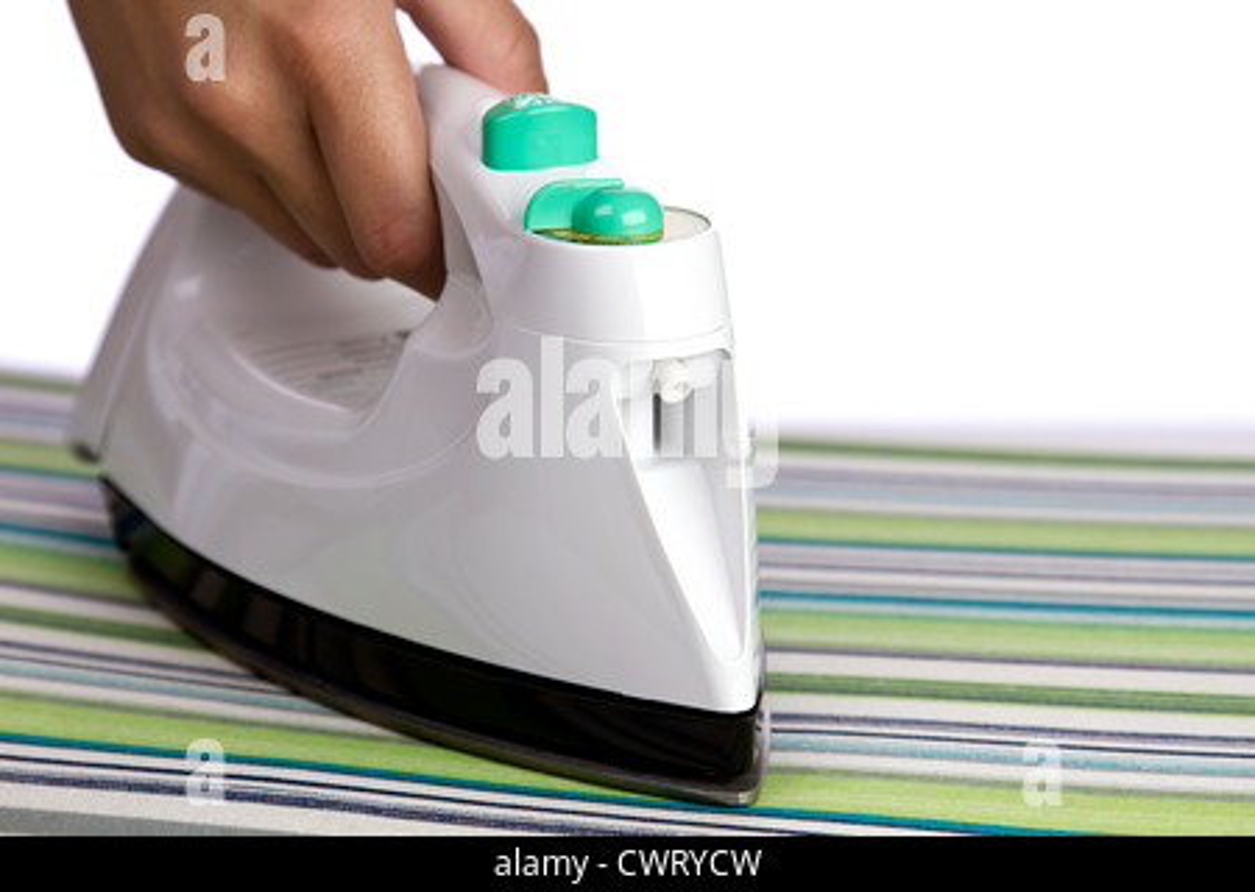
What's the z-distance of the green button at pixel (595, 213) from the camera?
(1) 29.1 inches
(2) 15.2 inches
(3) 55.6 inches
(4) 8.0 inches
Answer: 1
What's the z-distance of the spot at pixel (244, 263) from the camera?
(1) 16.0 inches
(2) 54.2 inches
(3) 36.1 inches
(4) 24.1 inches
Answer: 3
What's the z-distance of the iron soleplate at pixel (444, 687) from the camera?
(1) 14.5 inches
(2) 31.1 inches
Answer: 2
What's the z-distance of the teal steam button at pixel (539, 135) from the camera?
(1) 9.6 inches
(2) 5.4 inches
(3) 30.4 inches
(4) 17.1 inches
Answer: 3
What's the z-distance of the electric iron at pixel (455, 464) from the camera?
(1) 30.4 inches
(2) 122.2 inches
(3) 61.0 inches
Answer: 1
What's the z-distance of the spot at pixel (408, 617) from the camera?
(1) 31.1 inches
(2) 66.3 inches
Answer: 1
